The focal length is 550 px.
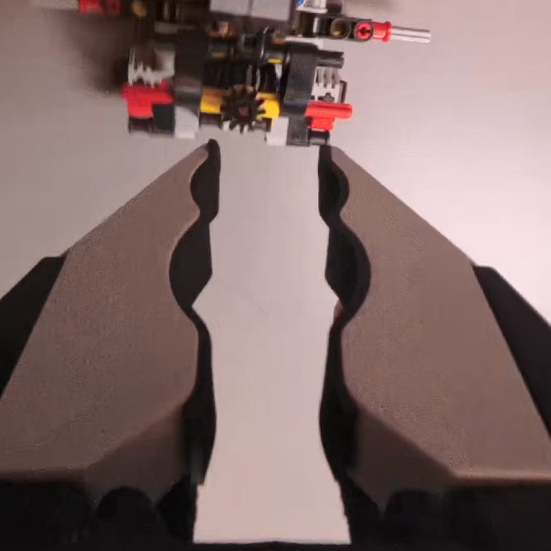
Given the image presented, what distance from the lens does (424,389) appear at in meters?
0.07

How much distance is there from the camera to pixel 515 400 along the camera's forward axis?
74 mm

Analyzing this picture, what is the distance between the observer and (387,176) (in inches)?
9.07

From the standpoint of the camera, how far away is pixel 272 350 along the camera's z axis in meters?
0.27

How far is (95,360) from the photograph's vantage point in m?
0.08

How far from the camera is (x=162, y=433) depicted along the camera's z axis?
0.232 ft

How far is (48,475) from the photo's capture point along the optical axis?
0.07 m
